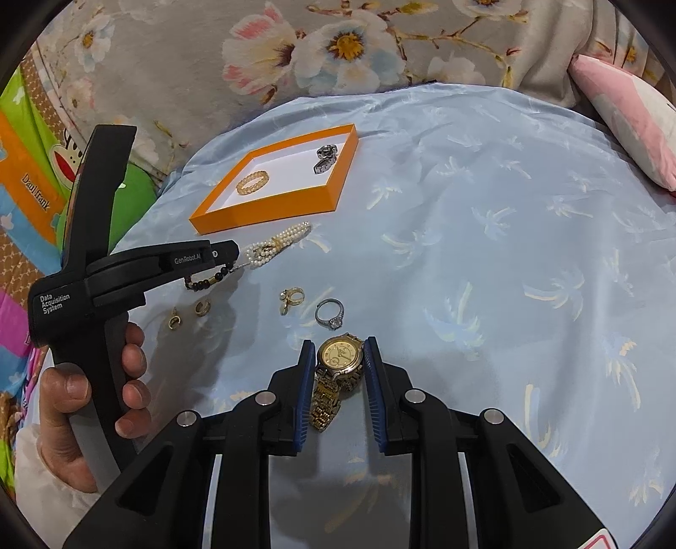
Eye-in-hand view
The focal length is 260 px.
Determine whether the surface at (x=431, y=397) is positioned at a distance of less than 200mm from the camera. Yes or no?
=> Yes.
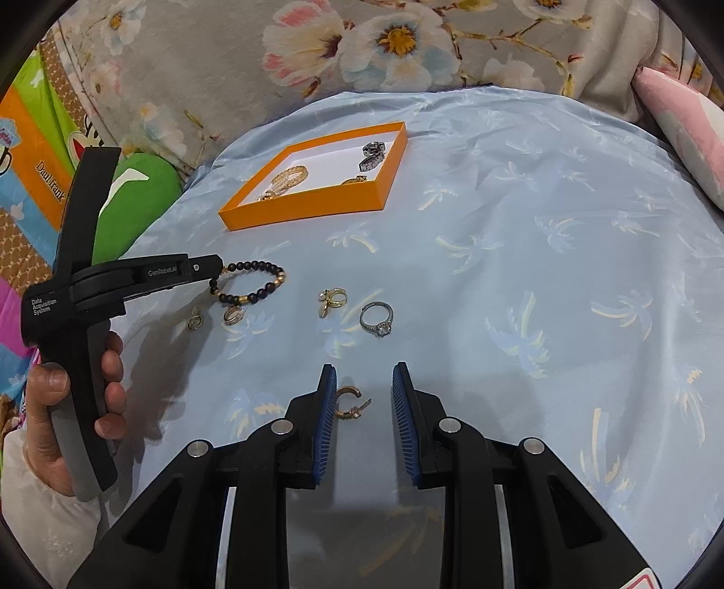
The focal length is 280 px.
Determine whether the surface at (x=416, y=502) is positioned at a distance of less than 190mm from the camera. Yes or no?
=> Yes.
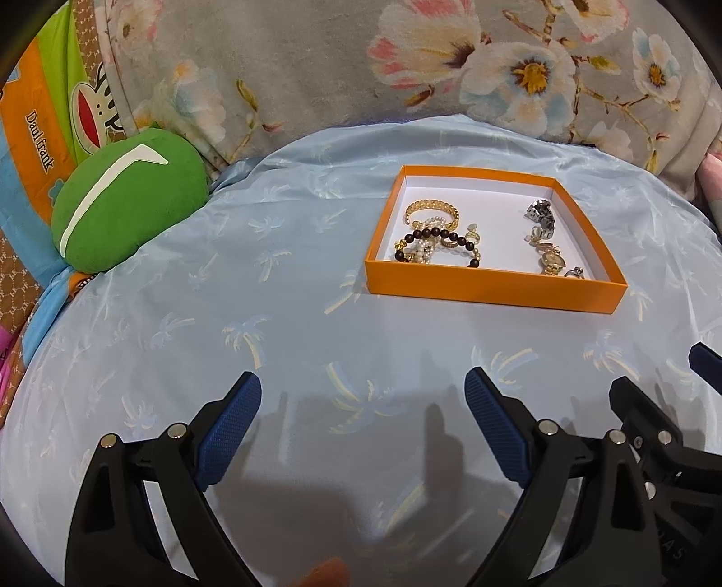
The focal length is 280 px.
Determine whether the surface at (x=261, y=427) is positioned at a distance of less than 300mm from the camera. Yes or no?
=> Yes.
